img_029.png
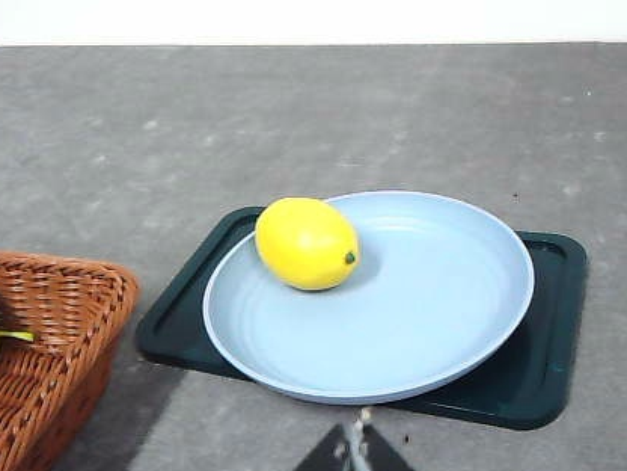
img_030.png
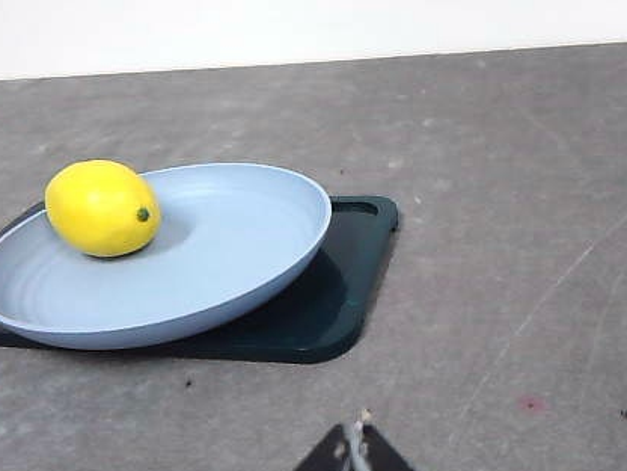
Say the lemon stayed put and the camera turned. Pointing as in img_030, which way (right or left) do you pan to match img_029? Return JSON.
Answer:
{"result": "left"}
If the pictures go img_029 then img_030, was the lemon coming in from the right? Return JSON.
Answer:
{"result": "yes"}
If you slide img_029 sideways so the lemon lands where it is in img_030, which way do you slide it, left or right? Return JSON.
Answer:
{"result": "left"}
